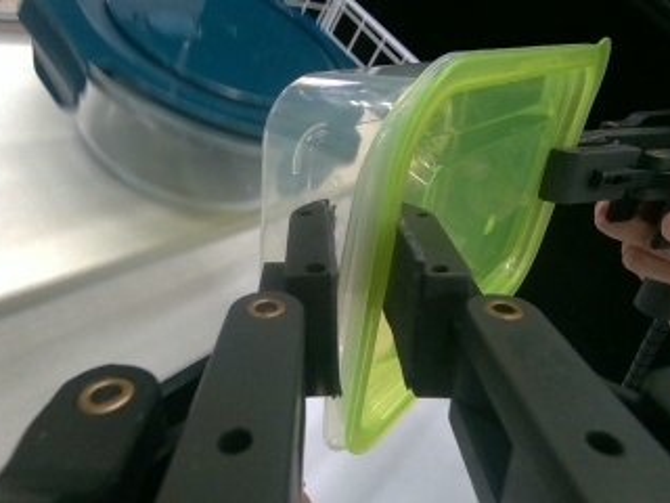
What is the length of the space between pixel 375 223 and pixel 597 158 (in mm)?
139

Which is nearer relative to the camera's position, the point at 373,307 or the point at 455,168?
the point at 373,307

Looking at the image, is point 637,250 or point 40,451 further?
point 637,250

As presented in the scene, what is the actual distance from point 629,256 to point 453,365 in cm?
21.7

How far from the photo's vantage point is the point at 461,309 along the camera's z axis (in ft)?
0.264

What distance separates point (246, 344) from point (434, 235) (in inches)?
1.91

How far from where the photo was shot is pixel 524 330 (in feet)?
0.233

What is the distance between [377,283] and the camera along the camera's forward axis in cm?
9.9

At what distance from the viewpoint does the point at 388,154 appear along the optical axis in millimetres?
92

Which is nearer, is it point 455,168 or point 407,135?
point 407,135

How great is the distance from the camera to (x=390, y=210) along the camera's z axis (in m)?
0.096

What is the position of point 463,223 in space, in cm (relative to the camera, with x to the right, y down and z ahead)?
(5.6, -1.2, 19.7)

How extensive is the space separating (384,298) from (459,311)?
2.4 cm

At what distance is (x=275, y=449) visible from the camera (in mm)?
49

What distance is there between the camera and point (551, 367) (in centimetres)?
6.3

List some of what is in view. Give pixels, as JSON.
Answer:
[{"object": "held box", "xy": [189, 63]}, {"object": "box wall", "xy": [308, 145]}]

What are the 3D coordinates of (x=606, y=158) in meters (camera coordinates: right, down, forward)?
(0.112, -0.038, 0.188)

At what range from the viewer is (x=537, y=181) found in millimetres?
199
